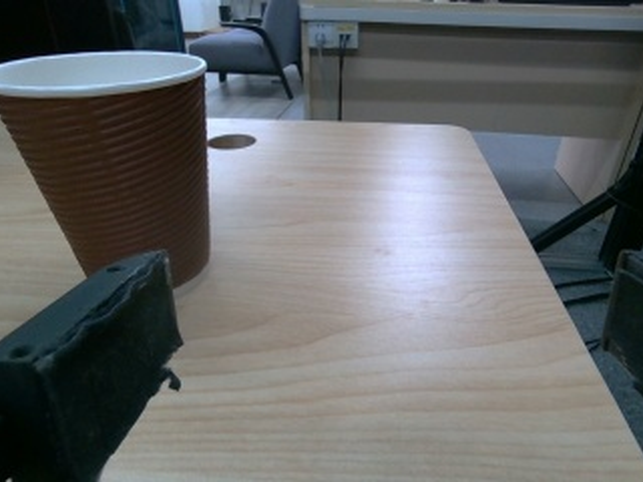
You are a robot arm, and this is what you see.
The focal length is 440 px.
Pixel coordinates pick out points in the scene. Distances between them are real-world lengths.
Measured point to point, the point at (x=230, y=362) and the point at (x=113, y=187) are 8.9 centimeters apart.
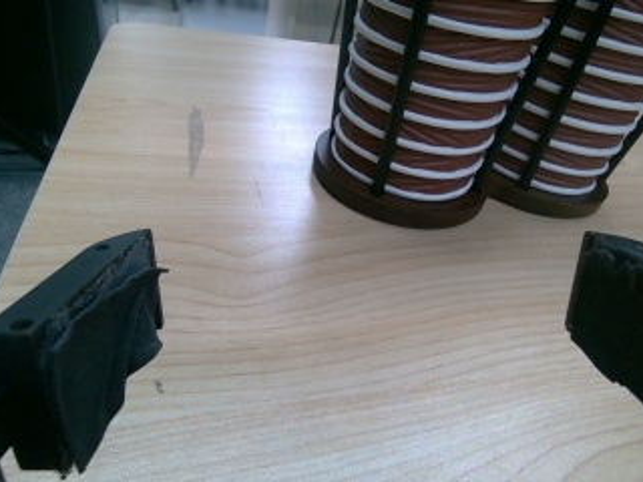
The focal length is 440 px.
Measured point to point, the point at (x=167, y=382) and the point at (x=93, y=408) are 7.8 centimeters apart.
